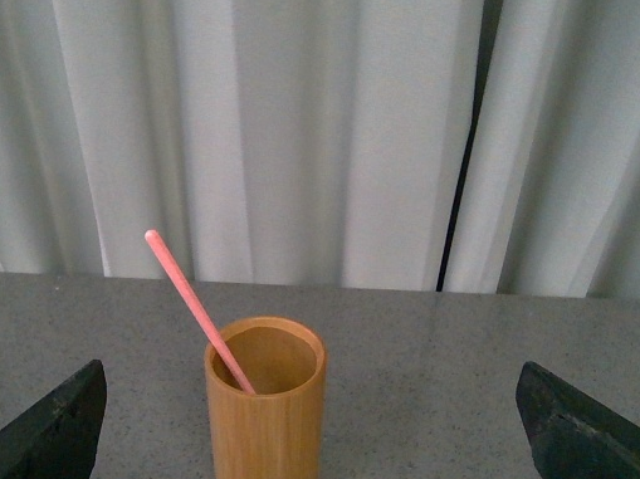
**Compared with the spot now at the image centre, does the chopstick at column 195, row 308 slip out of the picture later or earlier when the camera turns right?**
earlier

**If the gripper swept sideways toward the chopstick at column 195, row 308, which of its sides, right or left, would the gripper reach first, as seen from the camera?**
right

